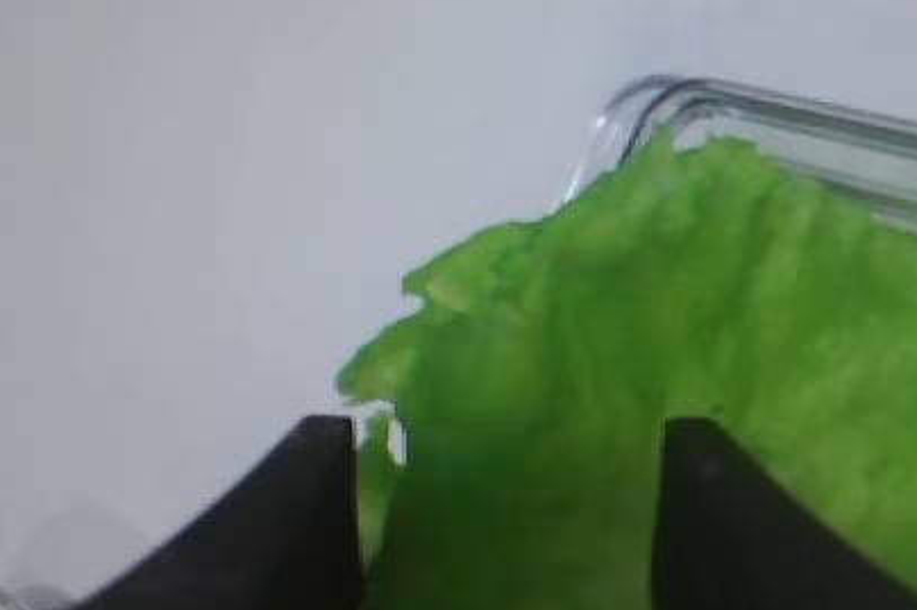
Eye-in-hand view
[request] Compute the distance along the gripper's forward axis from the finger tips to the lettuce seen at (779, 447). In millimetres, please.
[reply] Around 32 millimetres to go.
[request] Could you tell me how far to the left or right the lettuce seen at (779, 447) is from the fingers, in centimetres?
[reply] Around 3.7 centimetres to the right.
